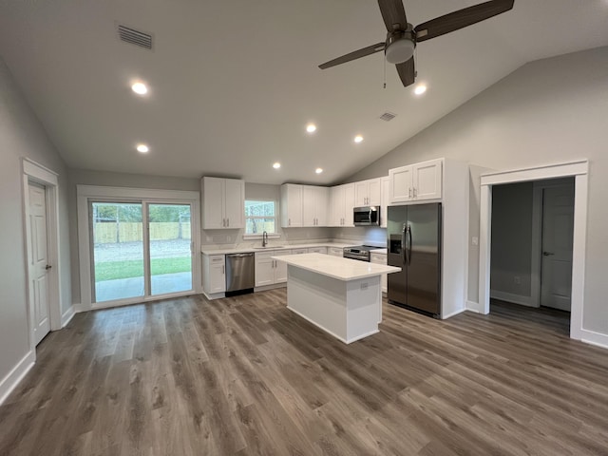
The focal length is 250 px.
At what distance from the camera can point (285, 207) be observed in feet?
20.1

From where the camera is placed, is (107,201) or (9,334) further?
(107,201)

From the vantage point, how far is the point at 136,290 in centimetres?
479

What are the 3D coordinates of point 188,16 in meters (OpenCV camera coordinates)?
(-1.01, -1.85, 2.20)

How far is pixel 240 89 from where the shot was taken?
313 centimetres

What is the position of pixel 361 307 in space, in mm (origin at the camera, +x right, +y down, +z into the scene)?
(730, 1008, 3184)

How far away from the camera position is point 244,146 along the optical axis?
437 cm

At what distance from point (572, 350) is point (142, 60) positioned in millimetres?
5627

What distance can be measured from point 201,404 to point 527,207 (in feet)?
18.4

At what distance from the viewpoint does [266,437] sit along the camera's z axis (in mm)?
1759

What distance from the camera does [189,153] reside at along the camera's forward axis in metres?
4.29

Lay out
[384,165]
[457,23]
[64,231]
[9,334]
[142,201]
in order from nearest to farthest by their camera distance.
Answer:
[457,23], [9,334], [64,231], [142,201], [384,165]

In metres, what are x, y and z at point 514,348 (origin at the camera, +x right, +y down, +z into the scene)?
(2.46, 1.41, 2.93)

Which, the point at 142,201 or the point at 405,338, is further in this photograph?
the point at 142,201

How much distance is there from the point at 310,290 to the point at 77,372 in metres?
2.71

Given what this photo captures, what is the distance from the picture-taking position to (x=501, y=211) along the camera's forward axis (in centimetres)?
473

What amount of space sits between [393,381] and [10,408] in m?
3.25

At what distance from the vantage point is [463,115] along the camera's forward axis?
13.8 feet

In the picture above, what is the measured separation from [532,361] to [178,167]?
227 inches

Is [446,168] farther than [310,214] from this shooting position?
No

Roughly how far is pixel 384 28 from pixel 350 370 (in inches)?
141

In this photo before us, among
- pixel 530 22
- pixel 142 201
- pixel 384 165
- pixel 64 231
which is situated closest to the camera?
pixel 530 22

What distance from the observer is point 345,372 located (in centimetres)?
250
